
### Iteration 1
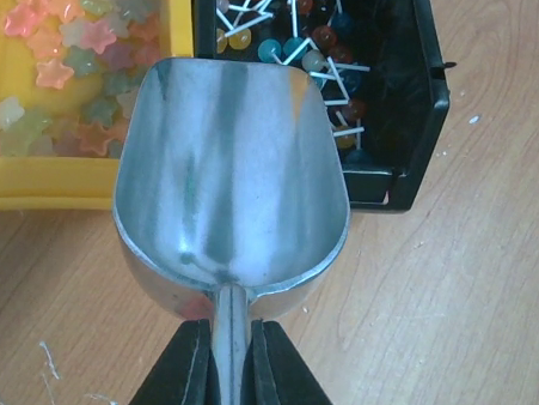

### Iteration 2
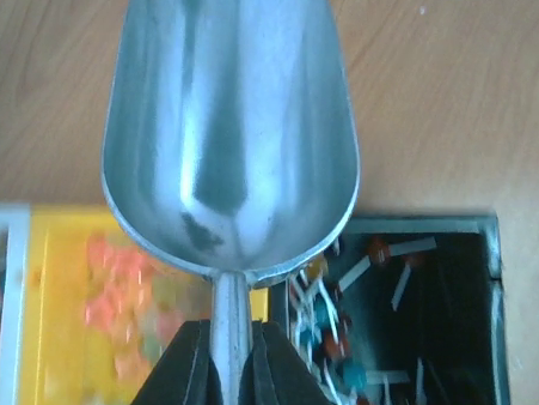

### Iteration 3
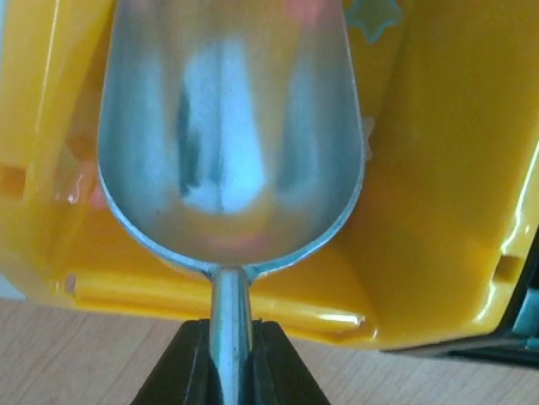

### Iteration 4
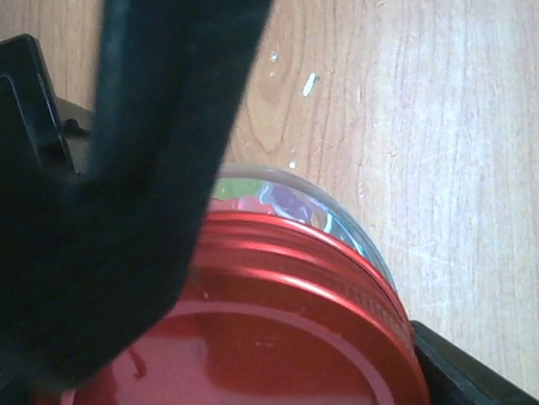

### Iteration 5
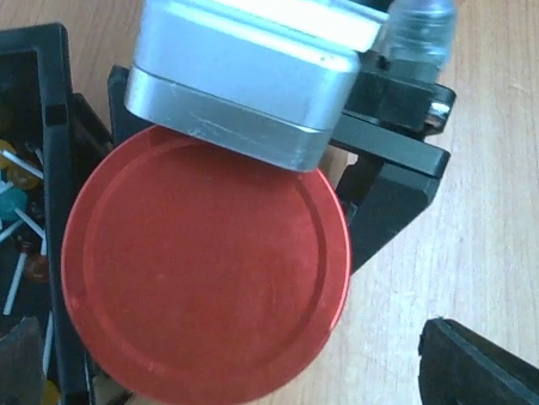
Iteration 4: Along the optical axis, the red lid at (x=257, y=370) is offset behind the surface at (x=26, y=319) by 0.040 m.
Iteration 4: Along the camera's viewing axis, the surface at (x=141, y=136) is 0.034 m out.
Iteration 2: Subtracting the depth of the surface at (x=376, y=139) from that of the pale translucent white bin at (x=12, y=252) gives -0.110 m.
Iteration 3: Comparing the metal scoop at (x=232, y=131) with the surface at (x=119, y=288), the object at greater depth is the surface at (x=119, y=288).
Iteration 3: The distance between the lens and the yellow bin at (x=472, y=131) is 0.124 m.
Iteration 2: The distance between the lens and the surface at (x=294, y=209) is 0.110 m.
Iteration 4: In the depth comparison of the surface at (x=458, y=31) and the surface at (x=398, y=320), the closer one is the surface at (x=398, y=320).
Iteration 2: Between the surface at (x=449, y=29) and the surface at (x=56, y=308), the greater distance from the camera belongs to the surface at (x=449, y=29).
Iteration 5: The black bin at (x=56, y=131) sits 0.145 m from the camera.
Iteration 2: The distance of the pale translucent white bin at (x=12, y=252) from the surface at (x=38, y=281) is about 0.020 m.
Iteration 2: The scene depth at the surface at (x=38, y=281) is 0.222 m.
